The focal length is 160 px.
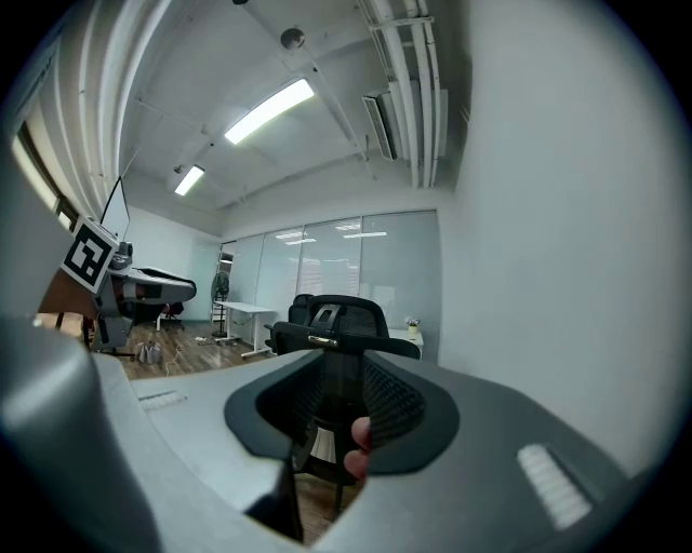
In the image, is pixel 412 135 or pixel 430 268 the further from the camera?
pixel 430 268

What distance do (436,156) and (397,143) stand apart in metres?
0.706

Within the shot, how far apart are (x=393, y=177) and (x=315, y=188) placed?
1.831 meters

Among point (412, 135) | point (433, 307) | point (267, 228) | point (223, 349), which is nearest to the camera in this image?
point (412, 135)

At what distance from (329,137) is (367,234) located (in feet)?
6.594

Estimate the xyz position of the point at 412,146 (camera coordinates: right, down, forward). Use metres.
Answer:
(0.986, -1.847, 1.928)

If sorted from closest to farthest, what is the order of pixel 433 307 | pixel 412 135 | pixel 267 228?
1. pixel 412 135
2. pixel 433 307
3. pixel 267 228

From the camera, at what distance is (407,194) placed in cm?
278.3

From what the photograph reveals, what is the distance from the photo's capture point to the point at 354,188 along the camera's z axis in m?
3.243

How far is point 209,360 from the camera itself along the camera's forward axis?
231.2 cm

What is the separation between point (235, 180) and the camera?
11.955 ft

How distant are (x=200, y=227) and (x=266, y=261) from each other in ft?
11.342

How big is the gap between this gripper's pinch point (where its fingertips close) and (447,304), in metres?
2.720

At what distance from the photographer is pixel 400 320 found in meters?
2.540

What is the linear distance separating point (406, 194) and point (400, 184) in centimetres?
27.9

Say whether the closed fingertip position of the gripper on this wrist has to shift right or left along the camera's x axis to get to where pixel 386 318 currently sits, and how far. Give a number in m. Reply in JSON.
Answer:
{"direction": "right", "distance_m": 0.707}

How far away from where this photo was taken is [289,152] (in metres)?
2.903

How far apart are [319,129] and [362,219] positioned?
1891 mm

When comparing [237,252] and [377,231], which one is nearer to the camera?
[377,231]

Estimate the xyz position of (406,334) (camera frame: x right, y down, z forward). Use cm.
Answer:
(90.0, 89.4, 223.8)

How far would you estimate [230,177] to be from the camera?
3503mm

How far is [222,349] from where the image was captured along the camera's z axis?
2.972 meters

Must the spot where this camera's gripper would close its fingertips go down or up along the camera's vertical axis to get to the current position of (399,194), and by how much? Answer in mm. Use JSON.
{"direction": "up", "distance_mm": 1539}

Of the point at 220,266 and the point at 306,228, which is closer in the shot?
the point at 306,228

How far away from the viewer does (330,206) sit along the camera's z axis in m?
3.400

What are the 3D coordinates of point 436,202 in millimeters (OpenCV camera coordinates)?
(1624, -1258, 2552)

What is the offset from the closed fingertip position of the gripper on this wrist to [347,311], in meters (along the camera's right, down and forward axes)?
(0.020, 0.112, 0.588)
